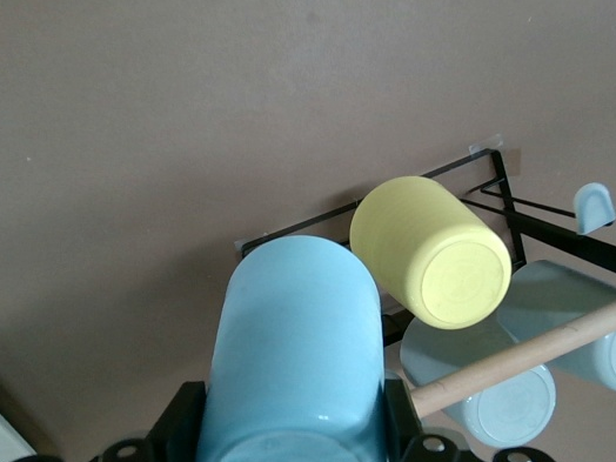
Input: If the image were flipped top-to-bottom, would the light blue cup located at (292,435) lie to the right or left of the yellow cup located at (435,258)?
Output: left
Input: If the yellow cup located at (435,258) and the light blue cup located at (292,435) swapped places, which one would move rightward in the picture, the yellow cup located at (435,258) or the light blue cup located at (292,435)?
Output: the light blue cup
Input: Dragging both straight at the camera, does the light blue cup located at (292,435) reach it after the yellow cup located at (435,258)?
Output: no
